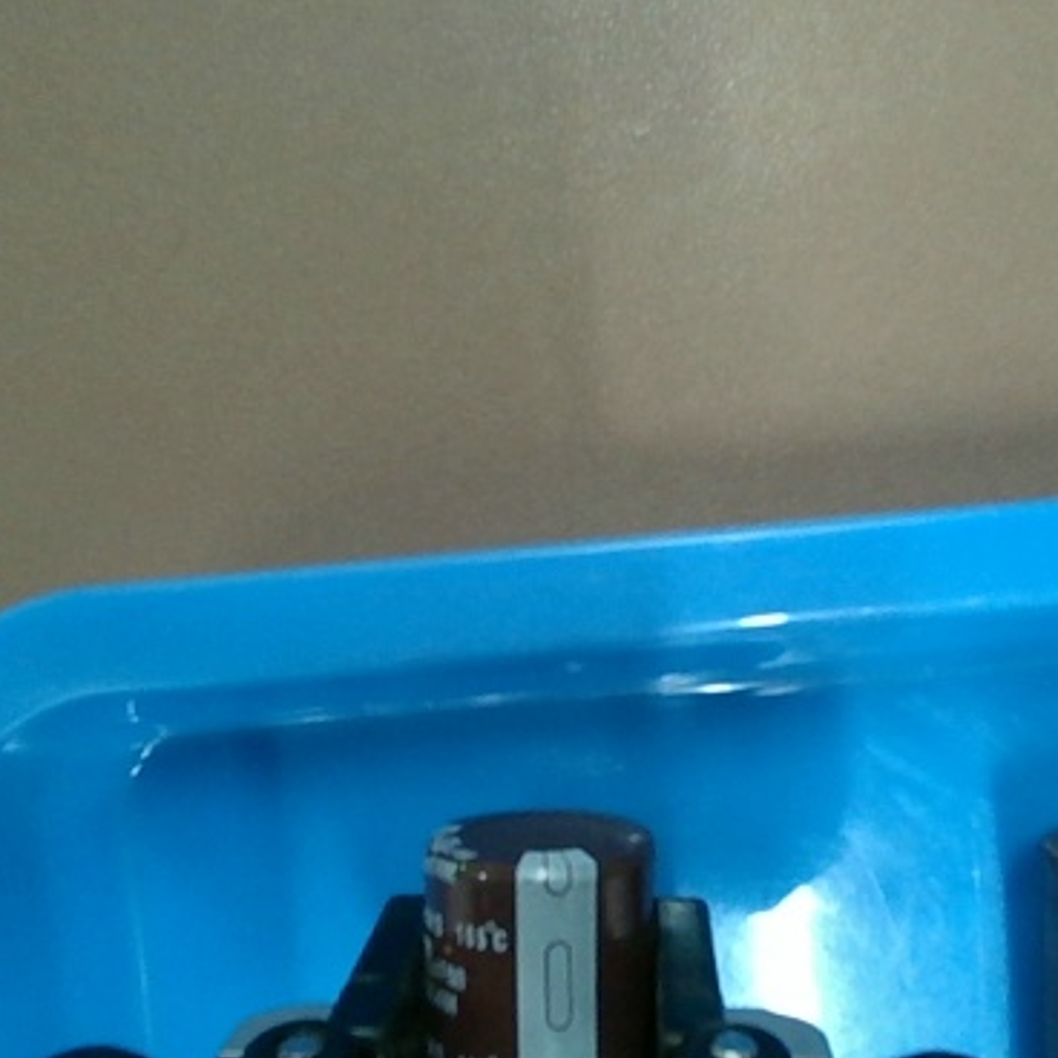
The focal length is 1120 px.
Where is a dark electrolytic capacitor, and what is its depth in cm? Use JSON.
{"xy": [536, 895], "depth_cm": 12.6}
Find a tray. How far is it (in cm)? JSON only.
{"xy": [139, 815], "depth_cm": 16.7}
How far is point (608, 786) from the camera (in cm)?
16.9
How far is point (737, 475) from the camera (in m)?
0.170
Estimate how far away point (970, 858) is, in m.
0.170
